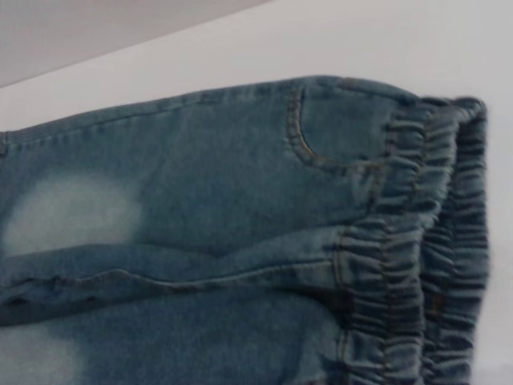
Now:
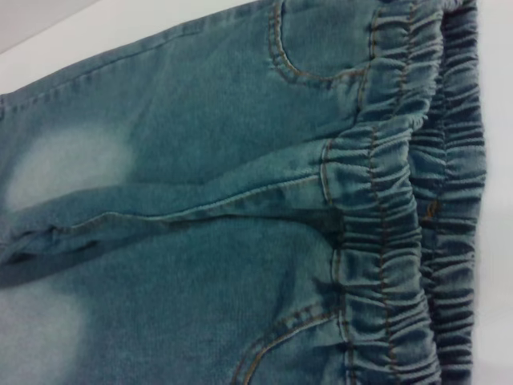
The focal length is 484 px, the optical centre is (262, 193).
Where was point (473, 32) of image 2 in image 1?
[482, 142]
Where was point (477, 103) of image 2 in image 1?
[483, 209]
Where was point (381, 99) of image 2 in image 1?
[395, 194]
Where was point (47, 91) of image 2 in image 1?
[56, 134]
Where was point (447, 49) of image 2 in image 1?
[459, 155]
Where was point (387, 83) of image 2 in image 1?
[401, 180]
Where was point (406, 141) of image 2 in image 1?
[418, 240]
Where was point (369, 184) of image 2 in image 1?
[380, 276]
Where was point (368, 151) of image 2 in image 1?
[381, 245]
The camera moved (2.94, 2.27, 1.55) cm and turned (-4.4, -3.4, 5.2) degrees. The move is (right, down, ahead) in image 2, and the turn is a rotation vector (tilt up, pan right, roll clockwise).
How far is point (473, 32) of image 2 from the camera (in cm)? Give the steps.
Same point in image 1: (482, 142)
Lens distortion: small
Corrected for the turn = (482, 142) rotated by (4.4, 3.4, -5.2) degrees = (513, 80)
Disparity in y = 80 - 32 = 48 px
Pixels from centre = 80 - 193 = -113 px
Depth = (focal length * move down - pixels from centre * move ahead) / disparity = (484 * 2.27 - (-113) * 1.55) / 48 = (1098.68 - (-175.15)) / 48 = 1273.83 / 48 = 26.5 cm
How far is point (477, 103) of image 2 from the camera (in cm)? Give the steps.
Same point in image 1: (483, 209)
Lens distortion: small
Corrected for the turn = (483, 209) rotated by (4.4, 3.4, -5.2) degrees = (518, 150)
Disparity in y = 150 - 103 = 47 px
Pixels from centre = 150 - 193 = -43 px
Depth = (focal length * move down - pixels from centre * move ahead) / disparity = (484 * 2.27 - (-43) * 1.55) / 47 = (1098.68 - (-66.65)) / 47 = 1165.33 / 47 = 24.8 cm
